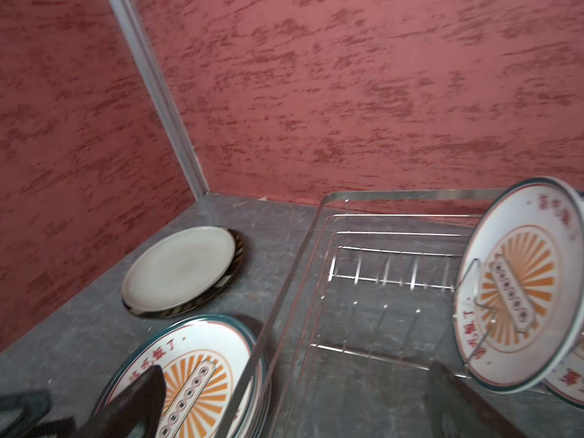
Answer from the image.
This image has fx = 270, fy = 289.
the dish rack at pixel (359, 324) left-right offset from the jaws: 95 mm right
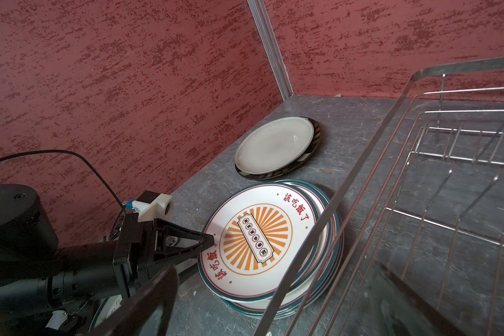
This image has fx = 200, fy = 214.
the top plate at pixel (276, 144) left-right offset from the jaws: 21 mm right
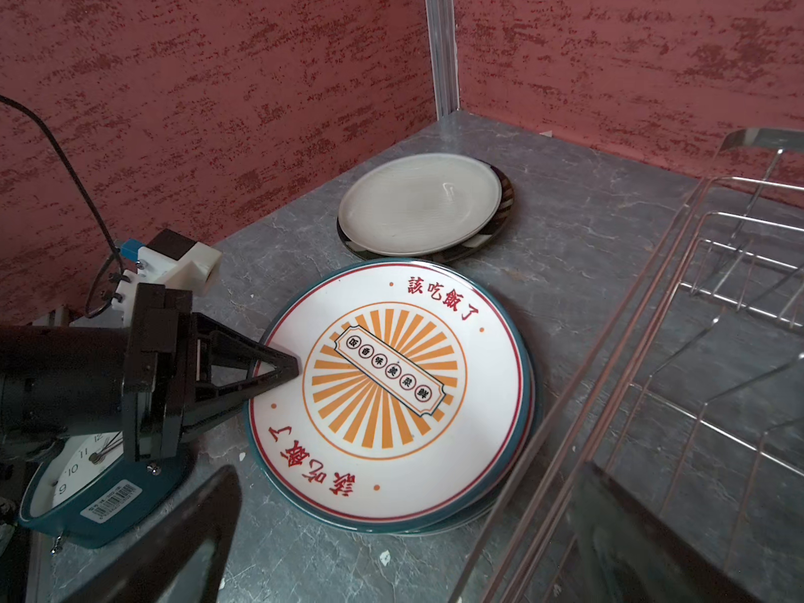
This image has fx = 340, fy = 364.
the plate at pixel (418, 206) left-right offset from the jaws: 28 mm right
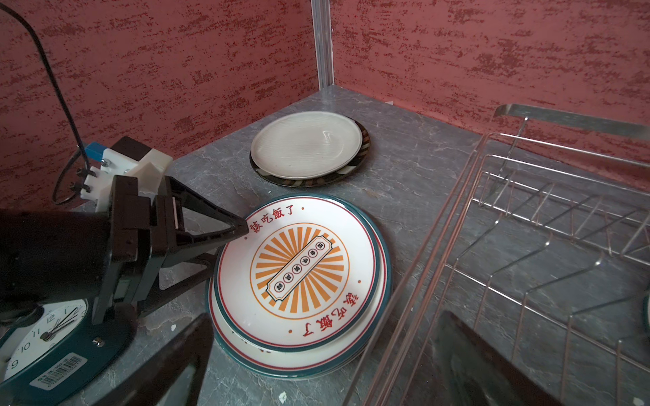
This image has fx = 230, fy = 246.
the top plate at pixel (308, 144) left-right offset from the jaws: 20 mm left
